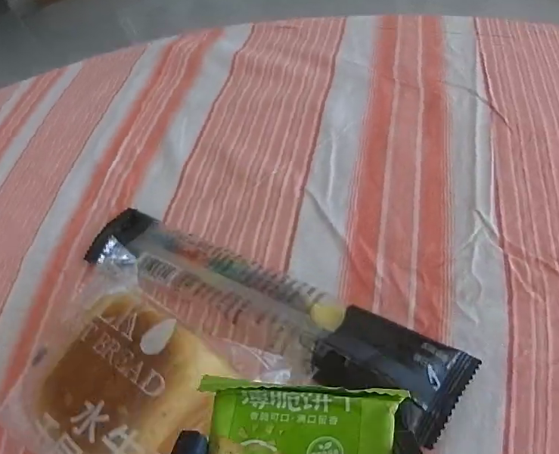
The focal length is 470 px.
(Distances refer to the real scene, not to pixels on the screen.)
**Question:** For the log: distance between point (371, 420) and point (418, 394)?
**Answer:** 6 centimeters

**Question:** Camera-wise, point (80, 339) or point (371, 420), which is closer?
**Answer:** point (371, 420)

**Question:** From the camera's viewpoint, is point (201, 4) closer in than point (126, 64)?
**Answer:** no

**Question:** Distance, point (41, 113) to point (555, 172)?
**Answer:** 42 centimeters

